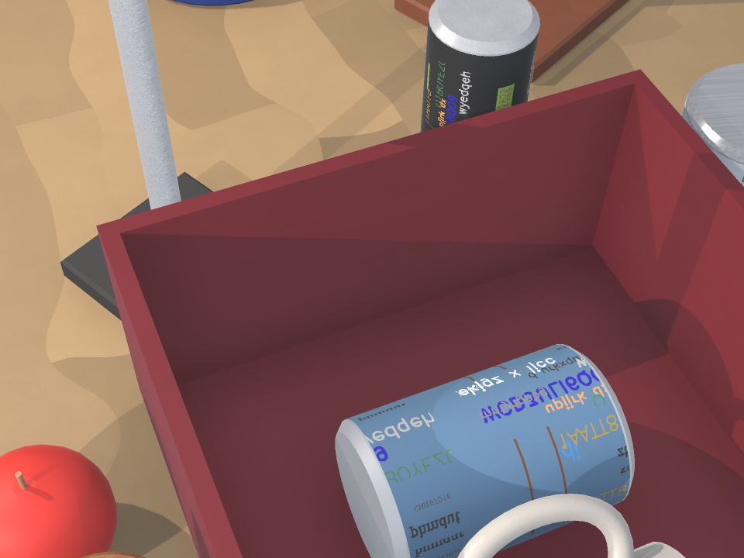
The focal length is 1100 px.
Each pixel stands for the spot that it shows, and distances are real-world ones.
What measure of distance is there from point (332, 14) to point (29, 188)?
23.4 cm

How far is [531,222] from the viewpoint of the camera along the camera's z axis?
0.561 m

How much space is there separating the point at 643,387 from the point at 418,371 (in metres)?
0.112

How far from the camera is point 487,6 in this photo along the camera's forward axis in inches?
20.62

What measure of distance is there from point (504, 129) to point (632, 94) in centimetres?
6.7

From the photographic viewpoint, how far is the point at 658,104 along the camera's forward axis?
503 millimetres

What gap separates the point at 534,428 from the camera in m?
0.445

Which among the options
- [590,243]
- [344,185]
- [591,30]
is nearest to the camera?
[344,185]

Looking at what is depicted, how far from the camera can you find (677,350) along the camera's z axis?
1.802 ft

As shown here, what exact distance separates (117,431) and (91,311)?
76 millimetres

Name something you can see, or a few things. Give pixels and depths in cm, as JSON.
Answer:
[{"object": "can", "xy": [483, 453], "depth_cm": 43.8}]

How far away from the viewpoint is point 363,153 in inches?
18.89

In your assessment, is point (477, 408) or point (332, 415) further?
point (332, 415)

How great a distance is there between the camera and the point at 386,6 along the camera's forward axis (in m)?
0.739

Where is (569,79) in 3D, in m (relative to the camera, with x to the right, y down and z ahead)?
(0.124, -0.126, 0.695)

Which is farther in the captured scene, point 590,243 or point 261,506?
point 590,243

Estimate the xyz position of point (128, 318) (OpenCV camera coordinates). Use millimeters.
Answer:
(-96, 15, 433)

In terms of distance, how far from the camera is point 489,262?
573mm
